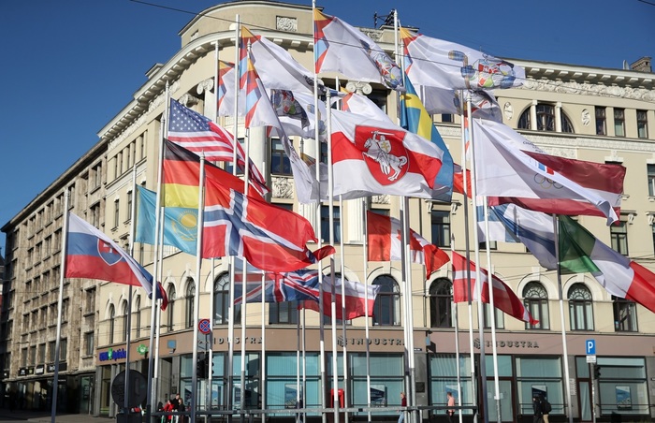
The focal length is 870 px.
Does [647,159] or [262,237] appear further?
[647,159]

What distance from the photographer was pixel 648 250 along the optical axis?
157 feet

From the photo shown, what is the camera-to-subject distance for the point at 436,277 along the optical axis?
4400cm

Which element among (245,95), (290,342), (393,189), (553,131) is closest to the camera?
(393,189)

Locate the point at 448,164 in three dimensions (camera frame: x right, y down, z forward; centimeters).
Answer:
(279, -109, 1994)

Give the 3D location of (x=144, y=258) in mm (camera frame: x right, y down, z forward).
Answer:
(-10874, 2809, 51562)

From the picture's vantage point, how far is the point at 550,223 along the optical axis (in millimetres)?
22344

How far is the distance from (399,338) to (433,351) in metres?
2.09

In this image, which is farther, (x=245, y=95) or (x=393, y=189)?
(x=245, y=95)

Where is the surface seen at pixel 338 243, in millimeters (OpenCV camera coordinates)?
(533, 1600, 43000)

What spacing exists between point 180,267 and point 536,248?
2556 centimetres

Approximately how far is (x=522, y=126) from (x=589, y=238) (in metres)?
27.3

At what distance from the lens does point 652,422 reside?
42875 mm

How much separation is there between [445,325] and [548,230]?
22.1 meters

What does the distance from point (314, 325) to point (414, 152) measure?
23.4 m

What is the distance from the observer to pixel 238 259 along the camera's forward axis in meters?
27.1

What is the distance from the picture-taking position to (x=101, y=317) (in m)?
56.5

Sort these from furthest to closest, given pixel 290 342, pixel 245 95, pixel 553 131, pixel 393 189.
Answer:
1. pixel 553 131
2. pixel 290 342
3. pixel 245 95
4. pixel 393 189

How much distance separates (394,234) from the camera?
82.5 ft

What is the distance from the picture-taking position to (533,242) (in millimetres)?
22656

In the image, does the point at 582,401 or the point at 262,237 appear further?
the point at 582,401

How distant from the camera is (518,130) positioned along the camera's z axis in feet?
154

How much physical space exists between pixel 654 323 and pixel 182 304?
25.2 meters
